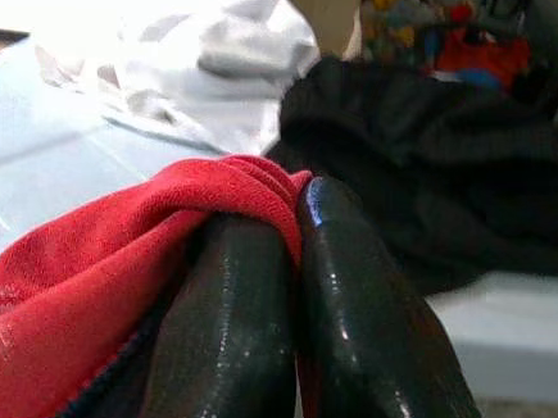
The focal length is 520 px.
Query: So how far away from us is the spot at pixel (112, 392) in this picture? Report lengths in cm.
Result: Looks like 8.3 centimetres.
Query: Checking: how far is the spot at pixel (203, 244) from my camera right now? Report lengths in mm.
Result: Its depth is about 77 millimetres.
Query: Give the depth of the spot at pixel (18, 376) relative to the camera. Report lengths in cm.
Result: It's 8.0 centimetres away.
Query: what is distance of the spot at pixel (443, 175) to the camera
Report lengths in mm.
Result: Estimated at 361 millimetres.
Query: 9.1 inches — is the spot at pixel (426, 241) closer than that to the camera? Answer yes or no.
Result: no
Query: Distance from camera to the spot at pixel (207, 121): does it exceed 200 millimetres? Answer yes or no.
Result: yes
